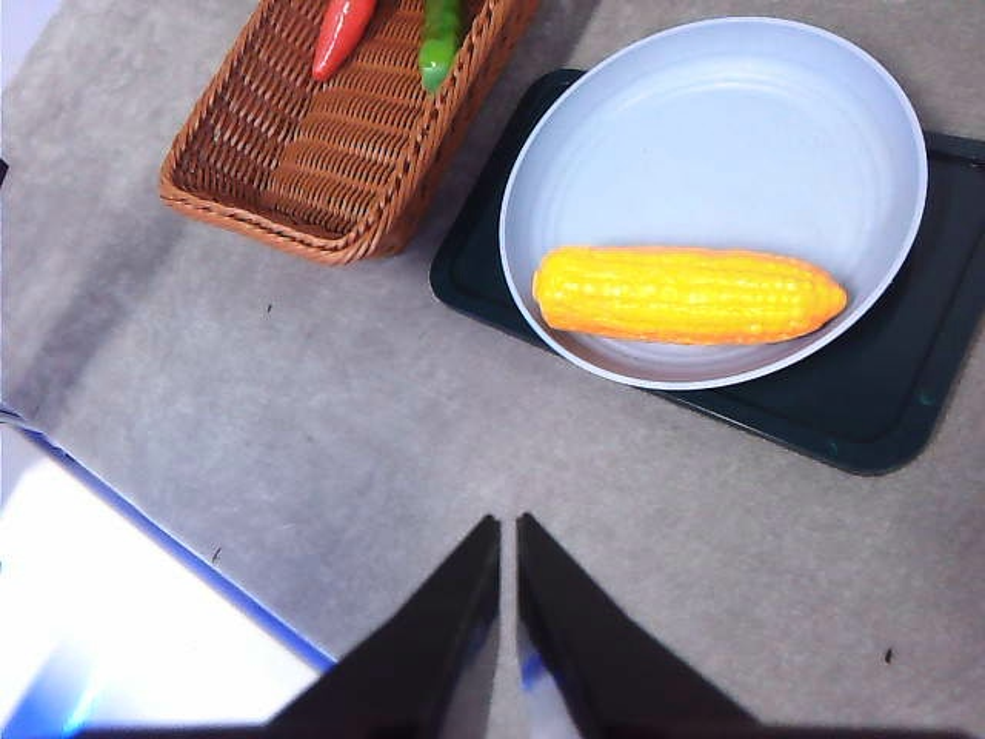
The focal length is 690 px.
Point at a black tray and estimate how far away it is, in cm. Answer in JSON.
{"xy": [856, 407], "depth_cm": 29.8}
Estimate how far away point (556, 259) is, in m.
0.322
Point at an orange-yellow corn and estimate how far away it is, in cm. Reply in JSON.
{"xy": [644, 293], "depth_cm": 30.7}
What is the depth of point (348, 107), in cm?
48.0
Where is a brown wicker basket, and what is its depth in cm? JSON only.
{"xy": [323, 170], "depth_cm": 46.9}
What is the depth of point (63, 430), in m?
0.495
